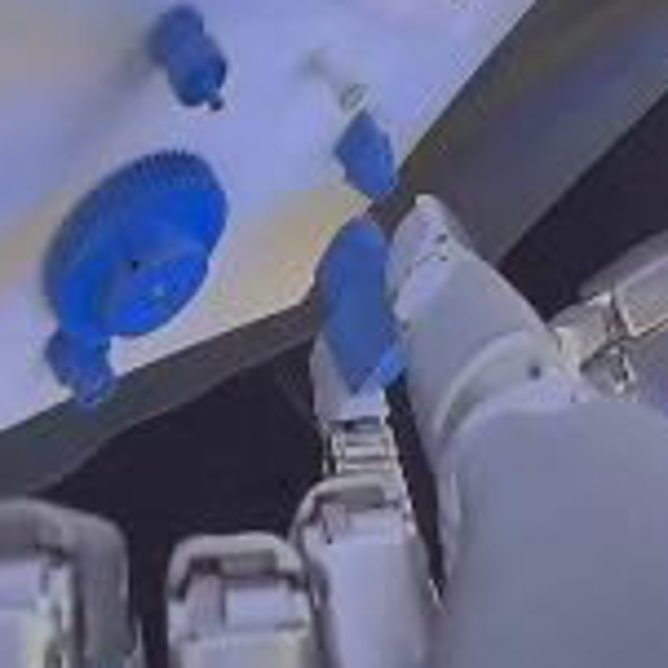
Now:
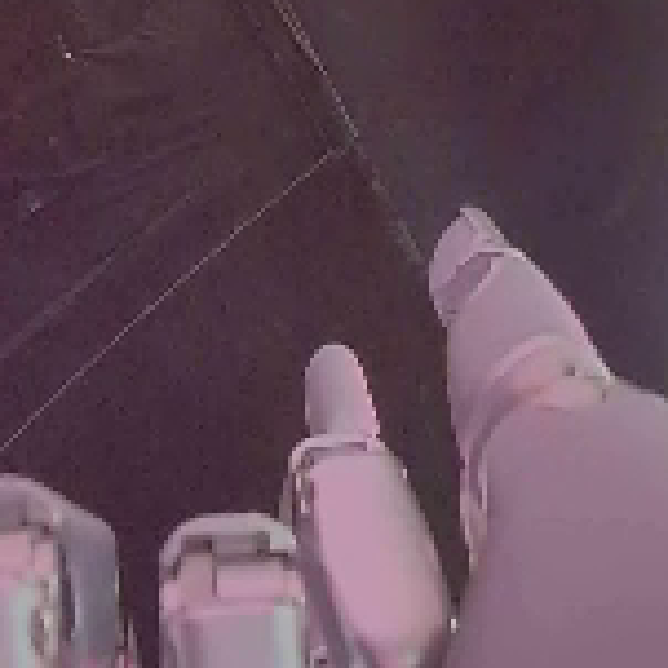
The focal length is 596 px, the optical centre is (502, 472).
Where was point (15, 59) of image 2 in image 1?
out of view
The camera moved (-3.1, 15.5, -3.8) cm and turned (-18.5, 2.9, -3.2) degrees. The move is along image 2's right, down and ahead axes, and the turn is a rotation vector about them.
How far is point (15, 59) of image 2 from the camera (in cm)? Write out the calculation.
Same point in image 1: out of view, so can't triangulate
Depth by eye: about 52.7 cm
